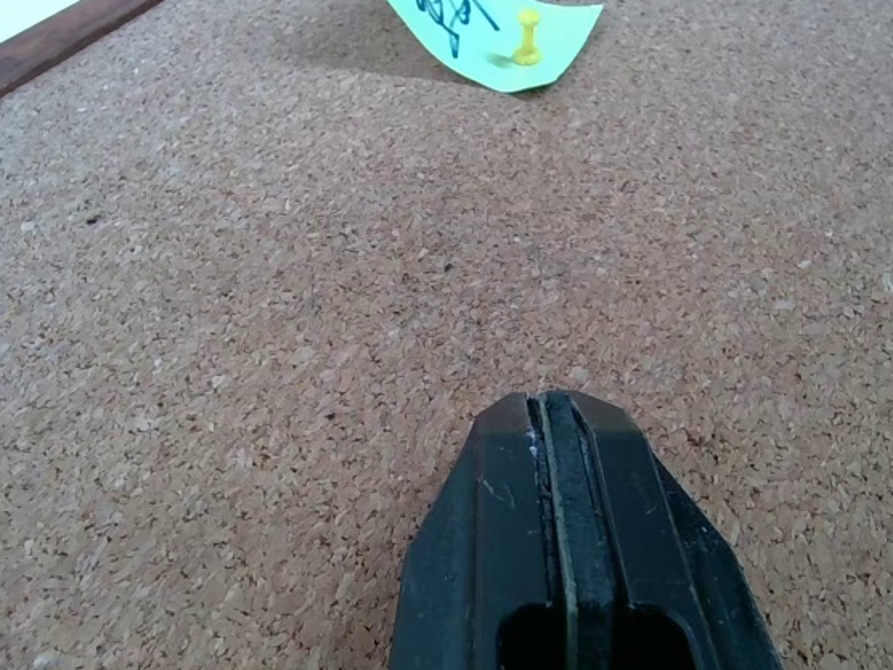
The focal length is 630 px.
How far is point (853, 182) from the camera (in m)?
0.148
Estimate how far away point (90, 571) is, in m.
0.093
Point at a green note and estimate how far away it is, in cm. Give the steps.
Location: (463, 18)
Edges: (393, 8), (575, 55)
Size in pixels = sqrt((575 - 393)^2 + (55 - 8)^2) = 188 px
Real size: about 5.2 cm
Distance from the camera = focal length * real size / size in pixels = 630 * 5.2 / 188 = 17.4 cm
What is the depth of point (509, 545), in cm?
6.5
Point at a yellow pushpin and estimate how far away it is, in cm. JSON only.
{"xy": [527, 57], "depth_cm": 17.5}
